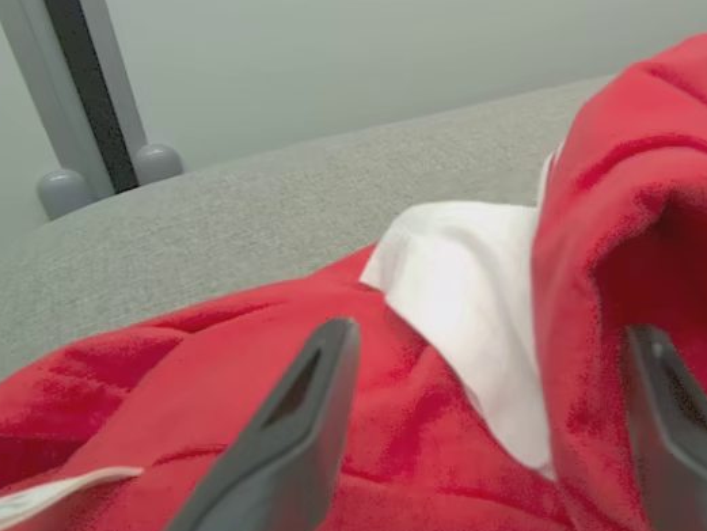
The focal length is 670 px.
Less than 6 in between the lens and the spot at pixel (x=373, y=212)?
nope
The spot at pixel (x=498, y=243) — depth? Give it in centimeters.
About 13.8 cm from the camera.
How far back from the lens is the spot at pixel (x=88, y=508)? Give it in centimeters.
Maybe 12.9 cm.
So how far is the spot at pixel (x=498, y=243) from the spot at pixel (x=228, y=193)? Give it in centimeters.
It's about 24.7 cm.
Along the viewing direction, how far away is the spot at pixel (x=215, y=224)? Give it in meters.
Depth: 0.339 m.
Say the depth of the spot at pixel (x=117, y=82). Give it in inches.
Somewhere near 24.5 in.
